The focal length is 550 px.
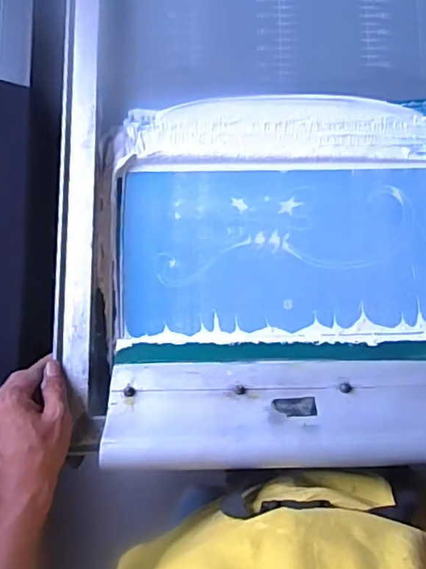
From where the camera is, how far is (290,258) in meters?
0.579

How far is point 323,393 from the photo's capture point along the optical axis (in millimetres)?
520

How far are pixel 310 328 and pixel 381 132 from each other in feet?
0.745

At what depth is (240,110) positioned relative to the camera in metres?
0.600

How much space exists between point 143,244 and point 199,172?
9.7cm

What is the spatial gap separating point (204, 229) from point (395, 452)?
29.2 cm

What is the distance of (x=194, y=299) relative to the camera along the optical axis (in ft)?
1.900

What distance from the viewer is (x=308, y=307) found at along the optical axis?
569 millimetres

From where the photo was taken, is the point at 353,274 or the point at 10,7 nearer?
the point at 353,274

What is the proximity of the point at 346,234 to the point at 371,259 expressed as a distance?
0.037m

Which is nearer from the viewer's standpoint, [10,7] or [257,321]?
[257,321]

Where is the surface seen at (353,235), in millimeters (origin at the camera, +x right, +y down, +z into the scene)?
(153, -53, 576)

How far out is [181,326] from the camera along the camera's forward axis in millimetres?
575

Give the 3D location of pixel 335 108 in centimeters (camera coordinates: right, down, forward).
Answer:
(13.6, -19.3, 59.1)

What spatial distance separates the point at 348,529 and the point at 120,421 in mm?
232

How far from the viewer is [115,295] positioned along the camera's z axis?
58.5 cm

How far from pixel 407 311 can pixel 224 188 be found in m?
0.234

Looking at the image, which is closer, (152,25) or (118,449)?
(118,449)

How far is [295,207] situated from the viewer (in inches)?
23.08

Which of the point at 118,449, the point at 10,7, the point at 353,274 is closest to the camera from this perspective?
the point at 118,449

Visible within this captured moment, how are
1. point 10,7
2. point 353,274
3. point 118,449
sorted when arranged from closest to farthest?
point 118,449
point 353,274
point 10,7

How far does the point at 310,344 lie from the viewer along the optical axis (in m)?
0.550

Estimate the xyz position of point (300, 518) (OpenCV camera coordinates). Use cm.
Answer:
(6.5, 17.0, 39.8)
